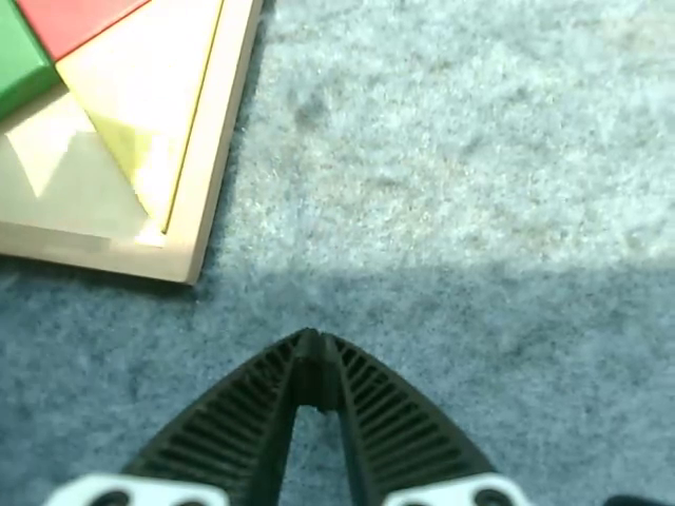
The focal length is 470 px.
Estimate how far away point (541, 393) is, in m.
0.134
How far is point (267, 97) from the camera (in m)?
0.156
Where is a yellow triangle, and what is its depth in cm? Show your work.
Location: (134, 78)
Edge pixels: (65, 84), (193, 115)
Size in pixels = √((193 − 65)² + (115 − 84)²) = 132 px
True size ≈ 4.3 cm
Distance from the camera = focal length × true size / size in pixels = 470 × 4.3 / 132 = 15.3 cm
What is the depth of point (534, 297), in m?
0.139
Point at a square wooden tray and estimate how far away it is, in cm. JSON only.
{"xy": [59, 234], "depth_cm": 14.3}
